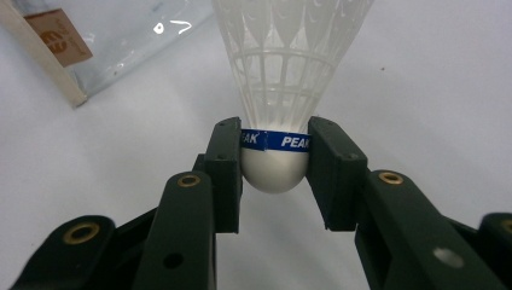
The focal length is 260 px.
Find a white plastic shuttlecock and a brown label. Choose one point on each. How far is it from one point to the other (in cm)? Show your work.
White plastic shuttlecock: pixel (284, 73), depth ≈ 8.1 cm
Brown label: pixel (57, 36), depth ≈ 13.9 cm
Offset across the image ≈ 12.0 cm
Depth offset = 13.9 − 8.1 = 5.8 cm
Distance = √(offset across the image² + depth offset²) = √(12.0² + 5.8²) = 13.3 cm
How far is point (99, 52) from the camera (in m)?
0.189
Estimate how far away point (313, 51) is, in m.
0.080
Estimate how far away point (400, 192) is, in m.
0.066
